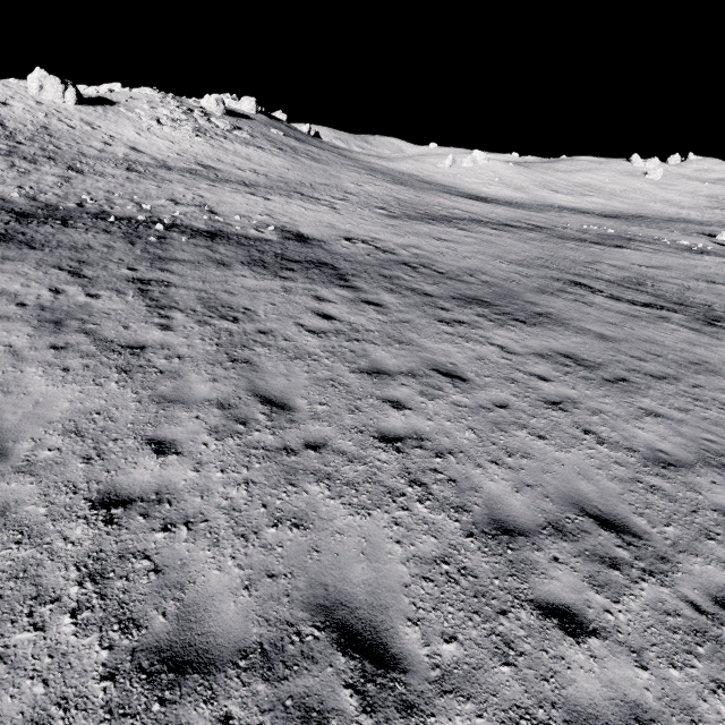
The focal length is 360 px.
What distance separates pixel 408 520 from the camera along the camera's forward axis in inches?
198

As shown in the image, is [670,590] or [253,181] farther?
[253,181]

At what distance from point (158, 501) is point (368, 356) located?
17.3ft

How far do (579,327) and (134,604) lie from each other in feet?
43.7

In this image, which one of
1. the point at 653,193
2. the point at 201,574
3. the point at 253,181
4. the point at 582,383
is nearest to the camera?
the point at 201,574

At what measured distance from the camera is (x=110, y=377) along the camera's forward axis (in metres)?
6.81

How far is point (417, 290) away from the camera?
13297 mm

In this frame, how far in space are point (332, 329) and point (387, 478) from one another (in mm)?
5085

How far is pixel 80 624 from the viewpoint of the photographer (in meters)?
3.55

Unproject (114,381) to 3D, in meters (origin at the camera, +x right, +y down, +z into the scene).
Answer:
(-4.60, 0.35, 6.74)

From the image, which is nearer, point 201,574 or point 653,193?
point 201,574

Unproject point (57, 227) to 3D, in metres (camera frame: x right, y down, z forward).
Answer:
(-11.80, -5.23, 14.01)

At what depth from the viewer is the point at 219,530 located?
455 centimetres

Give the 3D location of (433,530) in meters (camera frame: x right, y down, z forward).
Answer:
(0.96, 2.29, 4.94)

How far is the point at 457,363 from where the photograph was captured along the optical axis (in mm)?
9031

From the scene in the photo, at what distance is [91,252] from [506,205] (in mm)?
45784

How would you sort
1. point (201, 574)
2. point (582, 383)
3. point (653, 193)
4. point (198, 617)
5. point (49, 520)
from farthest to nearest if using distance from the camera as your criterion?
point (653, 193)
point (582, 383)
point (49, 520)
point (201, 574)
point (198, 617)

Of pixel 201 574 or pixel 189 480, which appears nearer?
pixel 201 574

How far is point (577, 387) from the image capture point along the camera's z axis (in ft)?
28.7

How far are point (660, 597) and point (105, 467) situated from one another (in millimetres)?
7536

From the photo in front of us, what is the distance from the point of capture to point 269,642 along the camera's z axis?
3.62m

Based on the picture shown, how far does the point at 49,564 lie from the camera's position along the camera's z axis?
397cm

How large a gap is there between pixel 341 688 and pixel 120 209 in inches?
840
